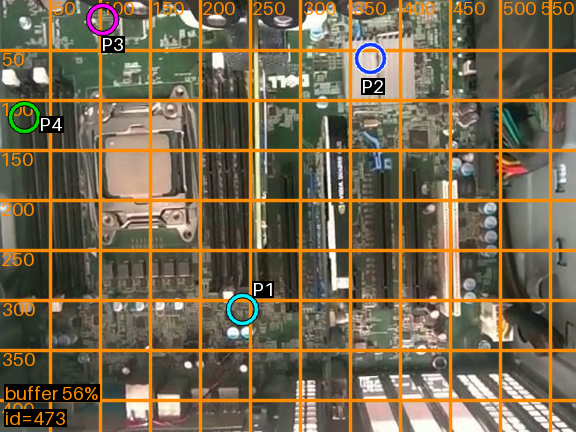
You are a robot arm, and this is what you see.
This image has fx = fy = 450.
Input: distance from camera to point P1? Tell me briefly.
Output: 30.3 cm.
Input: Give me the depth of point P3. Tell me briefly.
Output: Depth: 30.0 cm.
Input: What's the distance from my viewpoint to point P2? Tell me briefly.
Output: The depth is 28.4 cm.
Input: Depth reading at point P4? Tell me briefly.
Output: Close to 30.1 cm.
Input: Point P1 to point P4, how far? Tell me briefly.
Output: About 19.5 cm, straight-line.
